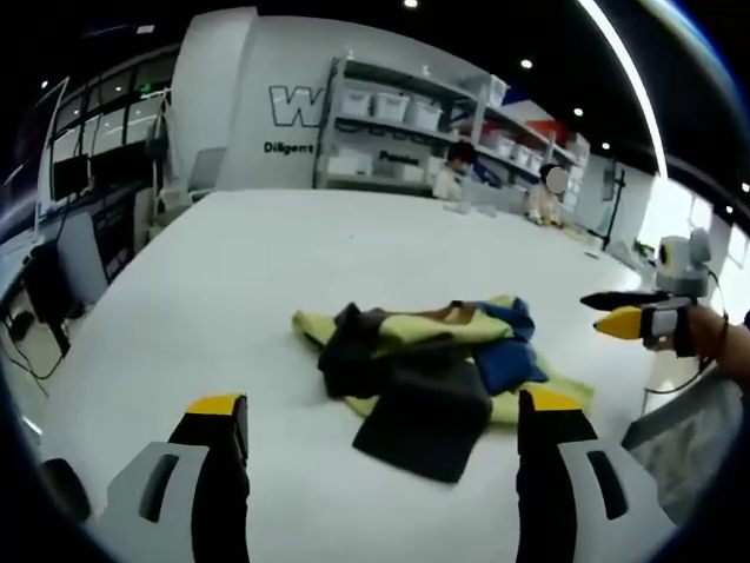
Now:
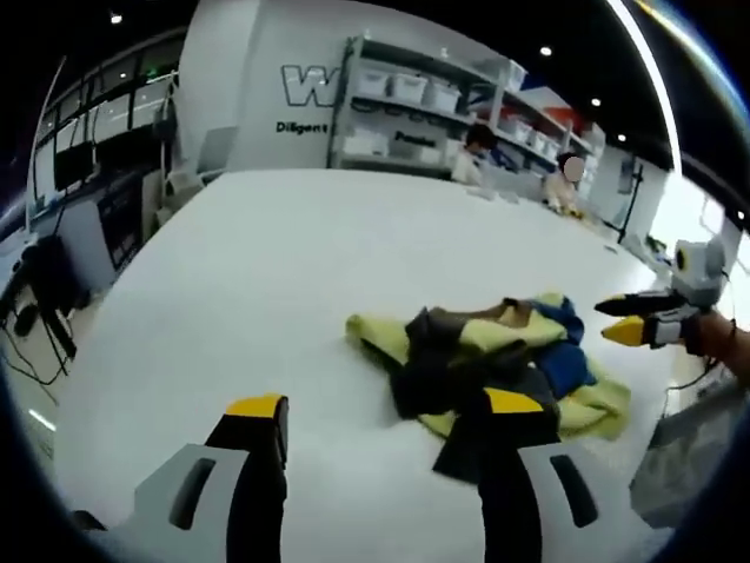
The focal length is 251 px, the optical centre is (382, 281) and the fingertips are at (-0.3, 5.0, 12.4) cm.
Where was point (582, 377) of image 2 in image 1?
[526, 374]
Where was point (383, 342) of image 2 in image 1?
[321, 335]
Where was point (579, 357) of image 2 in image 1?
[524, 354]
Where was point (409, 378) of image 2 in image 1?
[330, 364]
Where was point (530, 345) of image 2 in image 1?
[464, 340]
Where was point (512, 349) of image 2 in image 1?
[438, 341]
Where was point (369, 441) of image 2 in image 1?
[300, 419]
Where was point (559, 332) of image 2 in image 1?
[503, 330]
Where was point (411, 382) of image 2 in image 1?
[336, 366]
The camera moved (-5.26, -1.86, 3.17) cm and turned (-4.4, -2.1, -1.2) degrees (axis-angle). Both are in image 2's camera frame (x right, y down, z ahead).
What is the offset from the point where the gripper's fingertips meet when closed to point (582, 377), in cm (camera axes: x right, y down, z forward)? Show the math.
Same point in image 1: (526, 374)
Lens distortion: too large to triangulate
Depth by eye ≈ 17.9 cm
Right of the camera ≈ 20.3 cm
Down from the camera ≈ 9.8 cm
From the fingertips = (right, down, depth) - fingertips = (20.3, 9.8, 17.9) - (-0.3, 5.0, 12.4) = (20.6, 4.8, 5.5) cm
Is that point where the fingertips would close? no
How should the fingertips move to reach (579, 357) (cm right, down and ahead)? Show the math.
Same point in image 1: (524, 354)
Lens distortion: too large to triangulate
Depth by eye ≈ 18.9 cm
Right of the camera ≈ 20.3 cm
Down from the camera ≈ 7.9 cm
From the fingertips = (right, down, depth) - fingertips = (20.3, 7.9, 18.9) - (-0.3, 5.0, 12.4) = (20.6, 2.9, 6.5) cm
Is that point where the fingertips would close? no
